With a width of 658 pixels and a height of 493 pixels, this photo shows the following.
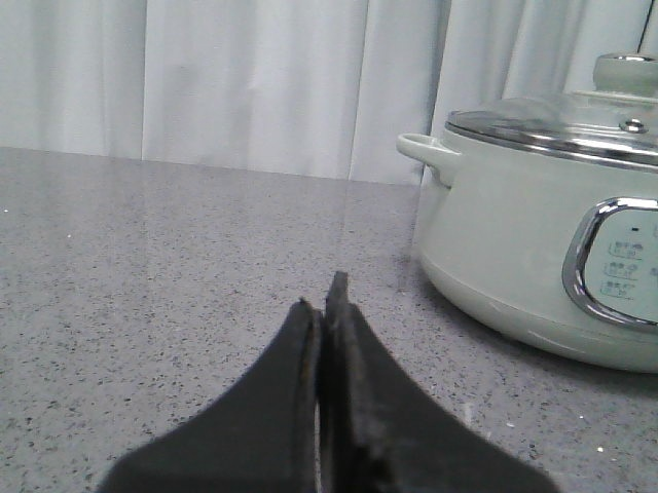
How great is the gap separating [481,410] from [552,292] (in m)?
0.08

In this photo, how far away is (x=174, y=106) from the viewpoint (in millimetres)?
734

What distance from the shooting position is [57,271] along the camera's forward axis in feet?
1.25

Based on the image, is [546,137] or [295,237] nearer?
[546,137]

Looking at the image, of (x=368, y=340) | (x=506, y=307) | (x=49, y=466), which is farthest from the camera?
(x=506, y=307)

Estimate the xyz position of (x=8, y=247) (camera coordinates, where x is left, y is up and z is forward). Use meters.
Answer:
(0.262, -0.019, 0.415)

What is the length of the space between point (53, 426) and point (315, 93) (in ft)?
1.96

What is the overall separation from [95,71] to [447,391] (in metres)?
0.66

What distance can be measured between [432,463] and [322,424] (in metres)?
0.05

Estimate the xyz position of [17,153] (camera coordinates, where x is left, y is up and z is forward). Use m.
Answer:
(0.446, 0.101, 0.728)

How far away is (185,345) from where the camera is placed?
300mm

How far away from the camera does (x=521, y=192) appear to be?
30.1cm

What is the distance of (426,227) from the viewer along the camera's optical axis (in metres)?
0.39

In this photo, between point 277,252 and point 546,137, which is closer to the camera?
point 546,137

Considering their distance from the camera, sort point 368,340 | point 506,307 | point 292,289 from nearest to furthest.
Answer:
point 368,340 < point 506,307 < point 292,289

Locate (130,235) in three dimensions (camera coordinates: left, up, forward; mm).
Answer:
(183, -11, 464)

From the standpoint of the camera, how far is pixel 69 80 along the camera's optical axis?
0.72 m

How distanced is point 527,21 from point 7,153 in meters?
0.76

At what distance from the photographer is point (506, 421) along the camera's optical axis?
0.26 metres

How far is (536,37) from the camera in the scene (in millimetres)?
730

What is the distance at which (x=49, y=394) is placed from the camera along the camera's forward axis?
0.812ft

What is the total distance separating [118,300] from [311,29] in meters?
0.51

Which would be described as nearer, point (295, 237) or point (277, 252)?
point (277, 252)
